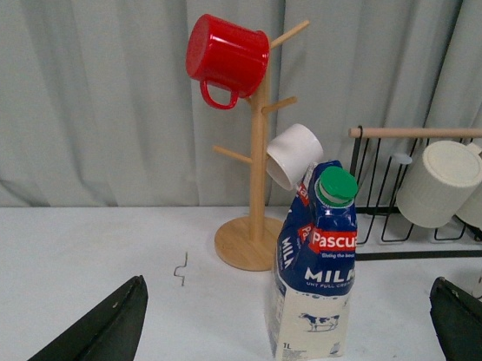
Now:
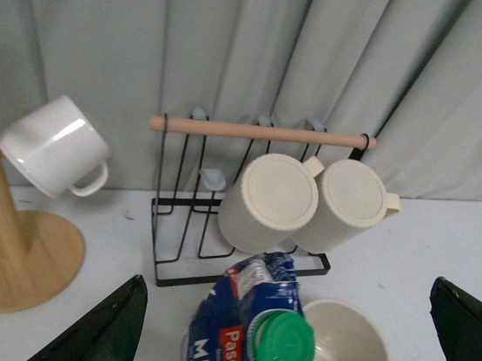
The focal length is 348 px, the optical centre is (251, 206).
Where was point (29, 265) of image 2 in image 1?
[267, 244]
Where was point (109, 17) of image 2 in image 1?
[323, 74]
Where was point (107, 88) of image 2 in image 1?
[314, 121]
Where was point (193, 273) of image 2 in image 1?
[378, 251]
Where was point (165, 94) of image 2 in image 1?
[348, 122]
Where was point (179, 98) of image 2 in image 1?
[357, 124]
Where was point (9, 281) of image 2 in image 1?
[258, 252]
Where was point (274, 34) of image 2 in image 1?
[424, 68]
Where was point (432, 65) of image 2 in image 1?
out of view
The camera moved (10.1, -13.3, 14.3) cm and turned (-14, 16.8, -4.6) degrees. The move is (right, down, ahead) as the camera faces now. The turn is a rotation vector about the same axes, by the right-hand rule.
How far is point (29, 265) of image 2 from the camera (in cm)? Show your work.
Match in image 1: (267, 244)
Lens distortion: small
Without the rotation = (267, 244) rotated by (14, -16.8, 4.6) degrees = (163, 155)
Shift in x = 163 − 29 = 134 px
Pixels from centre = 163 − 251 = -88 px
Depth = (focal length × move right − pixels from centre × move ahead) ÷ shift = (348 × 10.1 − (-88) × 14.3) ÷ 134 = (3514.8 − (-1258.4)) ÷ 134 = 4773.2 ÷ 134 = 35.6 cm
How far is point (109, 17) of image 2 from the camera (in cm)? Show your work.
Match in image 1: (323, 74)
Lens distortion: small
Without the rotation = (323, 74) rotated by (14, -16.8, 4.6) degrees = (237, -28)
Shift in x = 237 − 109 = 128 px
Pixels from centre = 237 − 251 = -14 px
Depth = (focal length × move right − pixels from centre × move ahead) ÷ shift = (348 × 10.1 − (-14) × 14.3) ÷ 128 = (3514.8 − (-200.2)) ÷ 128 = 3715 ÷ 128 = 29.0 cm
